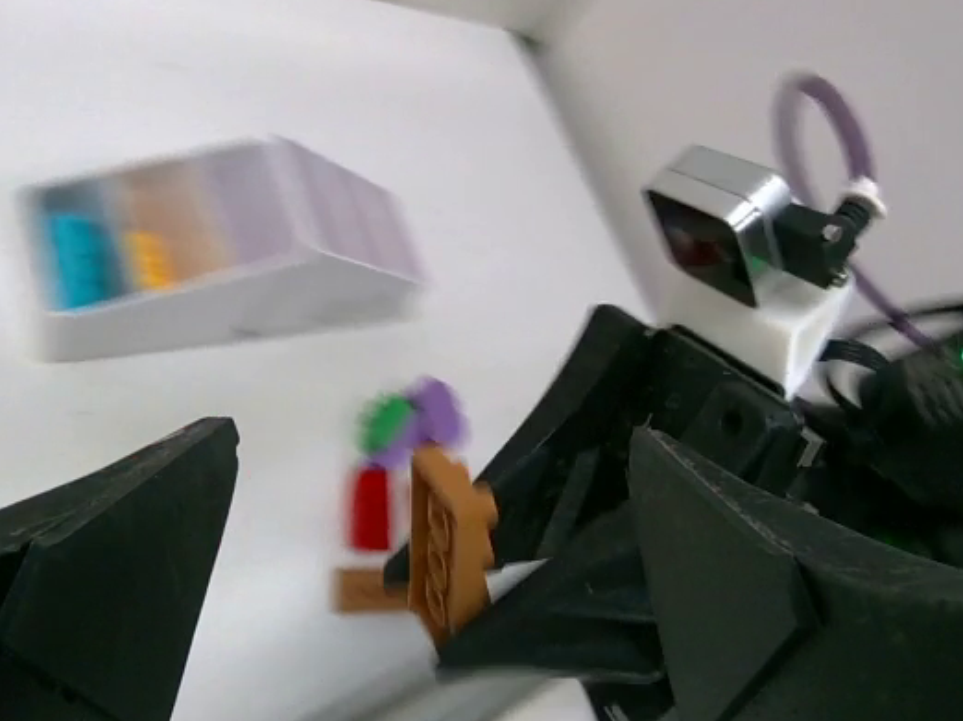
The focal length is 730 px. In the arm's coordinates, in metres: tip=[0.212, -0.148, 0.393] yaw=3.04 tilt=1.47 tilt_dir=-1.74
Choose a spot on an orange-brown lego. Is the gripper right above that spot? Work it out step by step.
Orange-brown lego: at (454, 513)
Spot straight below the gripper: (76, 676)
Error right in the picture ≈ 0.045 m
Error up in the picture ≈ 0.012 m
Picture right, in the arm's axes = (cos(yaw), sin(yaw)) = (cos(3.04), sin(3.04)) = (-0.995, 0.101)
Picture up, in the arm's axes = (-sin(yaw), cos(yaw)) = (-0.101, -0.995)
Move = error right * picture right + error up * picture up = 0.045 * (-0.995, 0.101) + 0.012 * (-0.101, -0.995) = (-0.046, -0.007) m
New position = tip + move = (0.212, -0.148) + (-0.046, -0.007) = (0.166, -0.155) m
Length of the move = sqrt((-0.046)^2 + (-0.007)^2) = 0.047 m
Lined up (within 0.02 m)? 0.047 >= 0.02, so no
